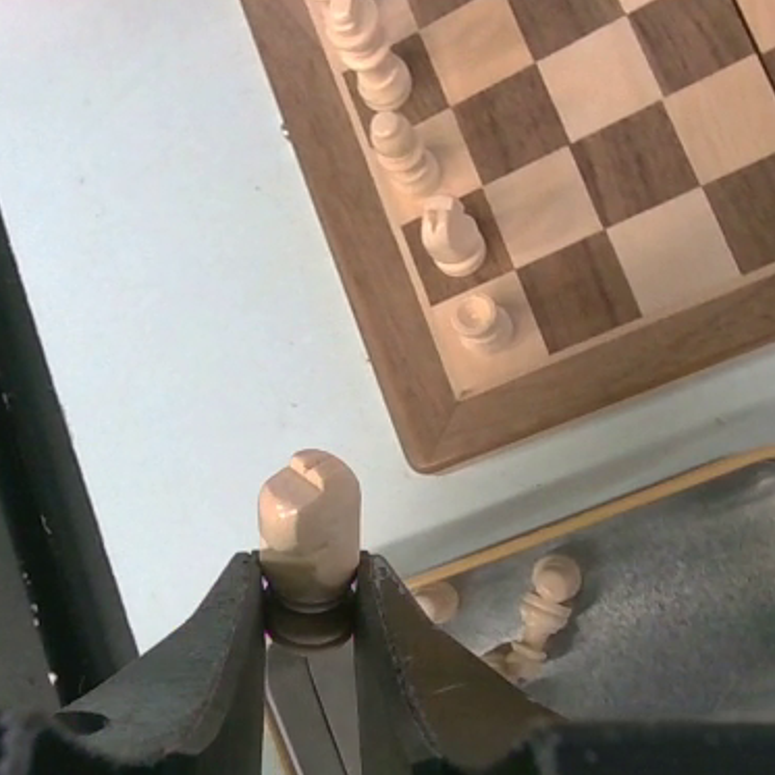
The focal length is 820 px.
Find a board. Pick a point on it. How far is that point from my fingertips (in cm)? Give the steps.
Where the fingertips would meet: at (312, 573), depth: about 14.9 cm
Board: at (611, 134), depth: about 25.5 cm
Forward = object depth - fingertip depth = 25.5 - 14.9 = 10.6 cm
Right of the fingertips: about 9.4 cm
Down from the fingertips: about -12.6 cm
Total distance = sqrt(forward^2 + right^2 + down^2) = sqrt(10.6^2 + 9.4^2 + (-12.6)^2) = 19.0 cm
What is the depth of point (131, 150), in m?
0.343
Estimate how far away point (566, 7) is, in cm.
26.0
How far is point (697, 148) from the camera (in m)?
0.246
